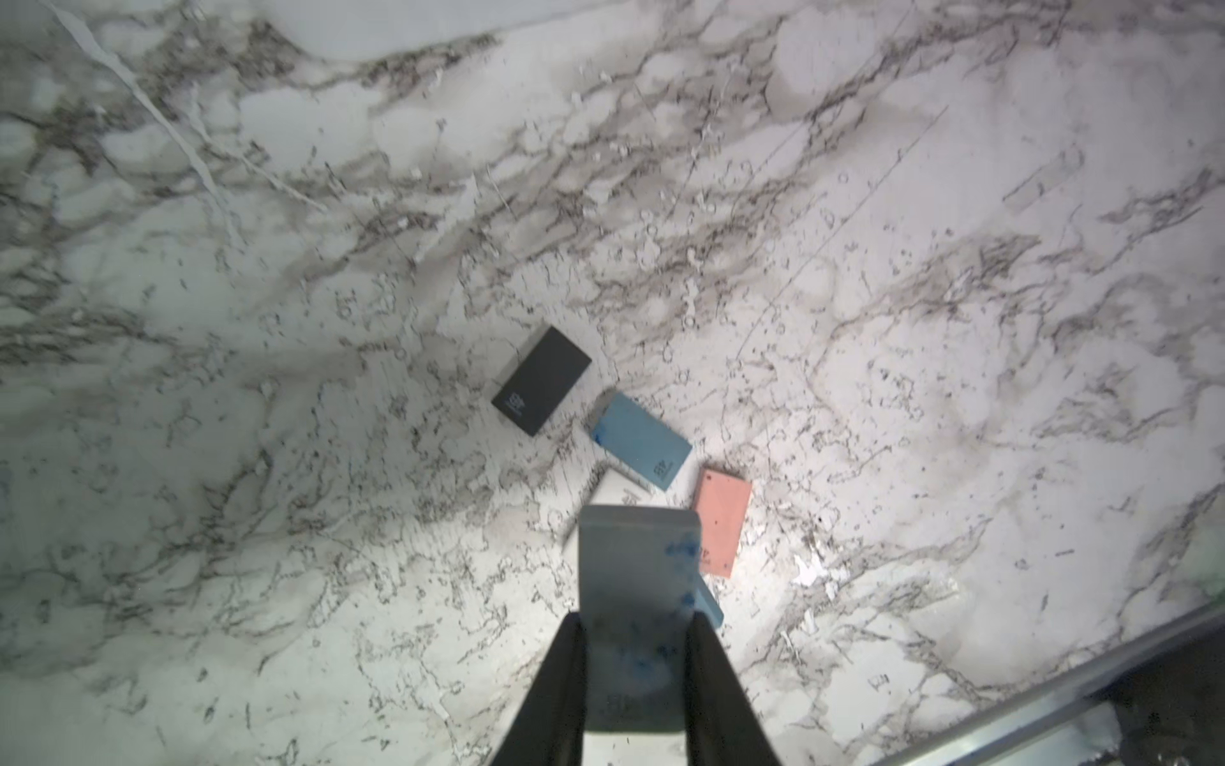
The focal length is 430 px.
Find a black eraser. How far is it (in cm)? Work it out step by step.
Position in the image: (546, 376)
Opposite edges: (511, 420), (572, 342)
Span in the image = √((572 − 511)² + (420 − 342)²) = 99 px
Actual span ≈ 4.4 cm
Distance from the camera = focal length × actual span ÷ span in the image = 430 × 4.4 ÷ 99 = 19.1 cm
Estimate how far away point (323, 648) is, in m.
0.19
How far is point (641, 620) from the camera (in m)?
0.09
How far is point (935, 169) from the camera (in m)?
0.23
